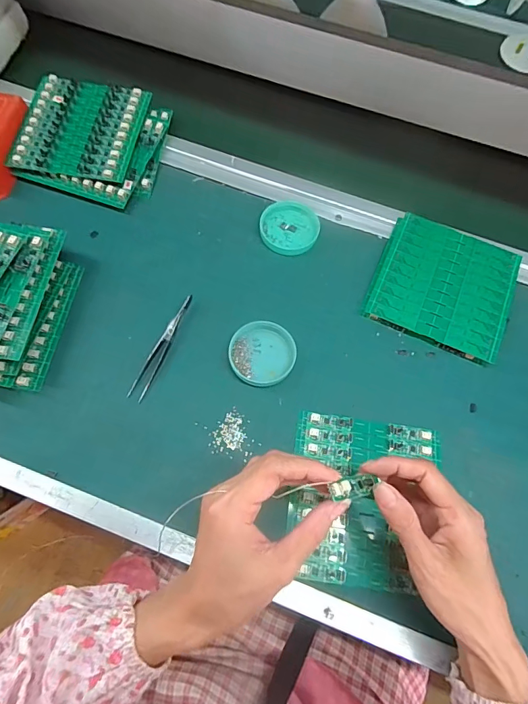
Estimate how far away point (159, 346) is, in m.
0.398
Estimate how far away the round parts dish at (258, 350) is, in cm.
40.5
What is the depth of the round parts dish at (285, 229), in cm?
47.2
